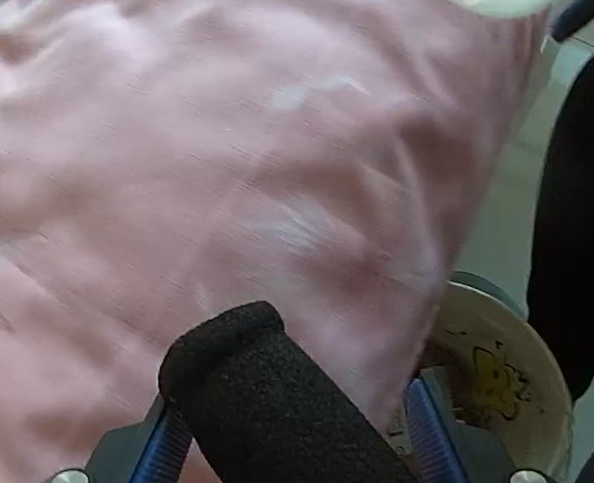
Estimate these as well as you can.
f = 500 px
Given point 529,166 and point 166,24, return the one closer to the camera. point 166,24
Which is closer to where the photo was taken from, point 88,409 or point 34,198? point 88,409
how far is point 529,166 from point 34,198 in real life approximately 80.4 centimeters
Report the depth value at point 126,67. approximately 22.0 centimeters
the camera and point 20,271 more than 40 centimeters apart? no
